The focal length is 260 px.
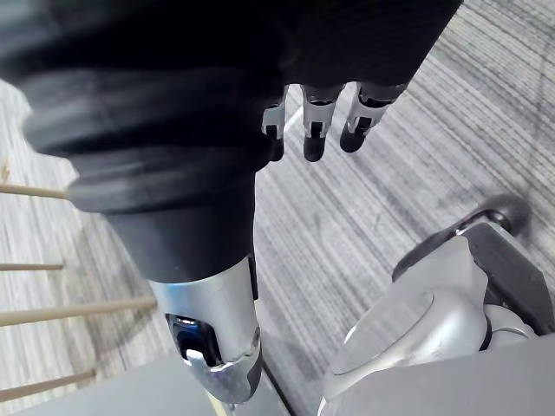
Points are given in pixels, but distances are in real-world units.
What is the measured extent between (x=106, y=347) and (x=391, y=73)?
0.992m

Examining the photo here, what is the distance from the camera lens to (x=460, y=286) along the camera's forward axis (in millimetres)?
125

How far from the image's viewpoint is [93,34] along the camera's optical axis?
36 mm

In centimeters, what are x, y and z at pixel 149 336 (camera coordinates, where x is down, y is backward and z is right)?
(31.7, -70.2, -32.1)

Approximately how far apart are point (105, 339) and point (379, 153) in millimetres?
909

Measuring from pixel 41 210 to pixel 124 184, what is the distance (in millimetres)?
1393

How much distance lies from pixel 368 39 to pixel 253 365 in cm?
9.0

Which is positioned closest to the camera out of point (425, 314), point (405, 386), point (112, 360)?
point (405, 386)

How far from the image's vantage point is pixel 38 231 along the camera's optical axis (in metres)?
1.087

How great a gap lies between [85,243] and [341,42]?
1.046 metres

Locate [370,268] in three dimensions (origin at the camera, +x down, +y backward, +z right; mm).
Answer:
(82, -429, 164)

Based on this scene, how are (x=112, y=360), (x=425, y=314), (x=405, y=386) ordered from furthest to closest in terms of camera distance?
(x=112, y=360)
(x=425, y=314)
(x=405, y=386)

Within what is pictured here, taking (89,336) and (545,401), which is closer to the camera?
(545,401)

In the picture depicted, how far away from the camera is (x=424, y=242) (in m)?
0.392

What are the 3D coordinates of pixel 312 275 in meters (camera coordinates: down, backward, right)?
(0.105, -0.482, 0.078)

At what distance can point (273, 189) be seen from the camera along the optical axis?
54.5 centimetres

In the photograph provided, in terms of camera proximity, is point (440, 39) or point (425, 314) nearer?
point (425, 314)

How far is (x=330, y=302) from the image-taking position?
459 millimetres

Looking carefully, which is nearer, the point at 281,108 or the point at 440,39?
the point at 281,108

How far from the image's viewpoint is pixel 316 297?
0.474 meters

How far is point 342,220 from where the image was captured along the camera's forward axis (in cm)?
46.3

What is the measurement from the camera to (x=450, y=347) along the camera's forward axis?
10.3cm

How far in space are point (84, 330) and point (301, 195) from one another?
2.815 ft
